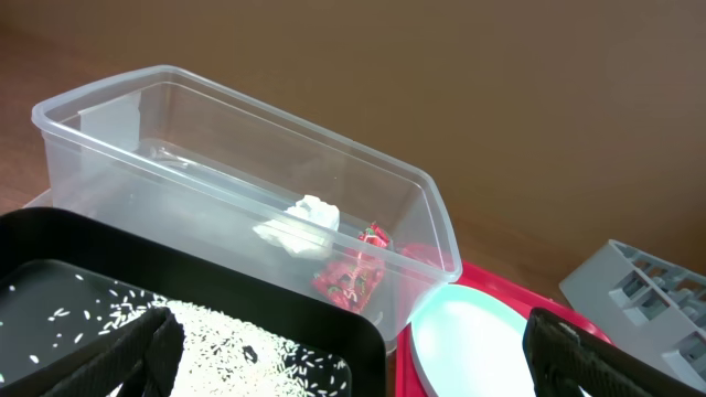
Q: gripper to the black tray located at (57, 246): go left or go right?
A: left
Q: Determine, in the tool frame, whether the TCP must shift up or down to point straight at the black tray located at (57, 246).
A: down
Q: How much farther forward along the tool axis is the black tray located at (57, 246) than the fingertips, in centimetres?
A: 14.2
